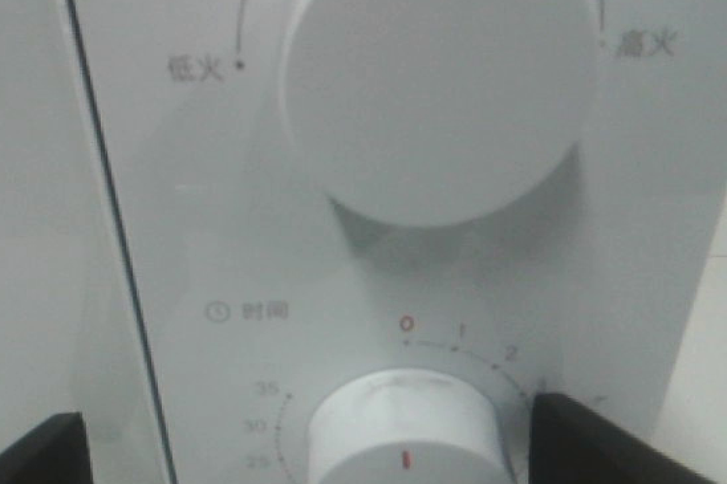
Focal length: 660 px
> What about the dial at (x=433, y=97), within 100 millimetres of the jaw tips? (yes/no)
Yes
